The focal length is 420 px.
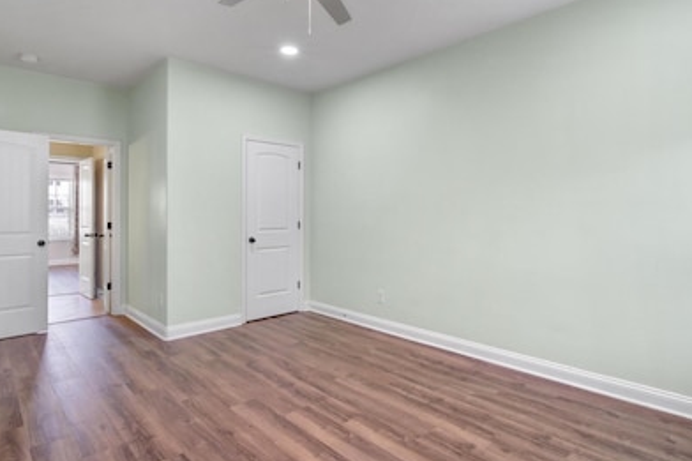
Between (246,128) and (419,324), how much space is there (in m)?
2.86

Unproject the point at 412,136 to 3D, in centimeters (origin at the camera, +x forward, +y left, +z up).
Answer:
(416, -68, 95)

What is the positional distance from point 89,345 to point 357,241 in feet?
9.32

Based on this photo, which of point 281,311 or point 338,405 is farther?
point 281,311

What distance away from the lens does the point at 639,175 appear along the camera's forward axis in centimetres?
266

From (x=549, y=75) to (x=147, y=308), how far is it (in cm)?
454

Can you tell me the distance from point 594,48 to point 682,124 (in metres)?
0.80

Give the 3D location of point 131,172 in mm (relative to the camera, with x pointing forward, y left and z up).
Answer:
(5110, 2559, 708)

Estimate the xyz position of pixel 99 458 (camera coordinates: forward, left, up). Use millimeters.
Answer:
(2218, 1260, -1171)

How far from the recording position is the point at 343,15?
2.58 m

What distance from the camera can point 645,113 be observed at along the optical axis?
263 cm

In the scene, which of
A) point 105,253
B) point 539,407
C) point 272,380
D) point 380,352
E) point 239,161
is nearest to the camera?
point 539,407

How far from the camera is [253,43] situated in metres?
3.78

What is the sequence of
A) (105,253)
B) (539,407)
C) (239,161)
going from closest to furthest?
(539,407) → (239,161) → (105,253)

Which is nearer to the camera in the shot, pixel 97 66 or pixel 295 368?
pixel 295 368

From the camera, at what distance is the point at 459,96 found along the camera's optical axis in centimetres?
370

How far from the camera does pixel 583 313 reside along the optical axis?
116 inches

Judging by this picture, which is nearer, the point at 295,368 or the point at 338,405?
the point at 338,405

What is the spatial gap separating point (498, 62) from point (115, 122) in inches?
172

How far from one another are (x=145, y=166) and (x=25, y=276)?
1.62 meters

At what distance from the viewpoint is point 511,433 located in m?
2.38

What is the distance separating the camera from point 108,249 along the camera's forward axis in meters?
5.45

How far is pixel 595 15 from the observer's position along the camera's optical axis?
2.84 metres
